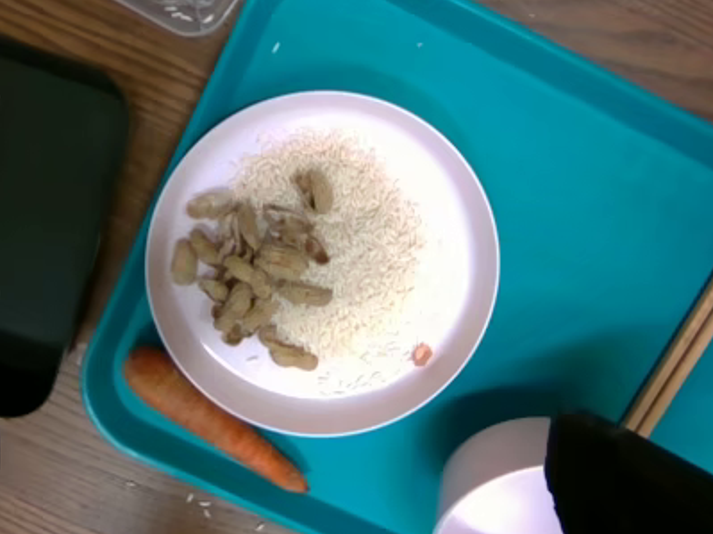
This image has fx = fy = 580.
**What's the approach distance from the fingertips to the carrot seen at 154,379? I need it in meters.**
Along where the gripper points, the separation between its tips and the carrot seen at 154,379 is 0.172 m.

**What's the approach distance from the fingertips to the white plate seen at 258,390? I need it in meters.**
Along where the gripper points, the separation between its tips and the white plate seen at 258,390 is 0.184 m.

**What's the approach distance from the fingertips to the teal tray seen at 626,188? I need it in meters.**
Along where the gripper points, the separation between its tips and the teal tray seen at 626,188 is 0.224 m.

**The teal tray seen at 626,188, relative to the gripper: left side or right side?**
In the photo, the teal tray seen at 626,188 is found to the right of the gripper.

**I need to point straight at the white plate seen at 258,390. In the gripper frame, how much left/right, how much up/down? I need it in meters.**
The alignment correction needed for the white plate seen at 258,390 in the gripper's own frame is 0.008 m left and 0.158 m down.

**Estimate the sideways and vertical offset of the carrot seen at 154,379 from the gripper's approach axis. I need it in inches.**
Aligning the claw with the carrot seen at 154,379 in the end effector's frame takes 2.5 in left and 5.5 in down.

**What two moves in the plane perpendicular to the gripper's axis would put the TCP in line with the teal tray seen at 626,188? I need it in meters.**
To line the gripper up with the teal tray seen at 626,188 in its own frame, it should move 0.195 m right and 0.051 m down.

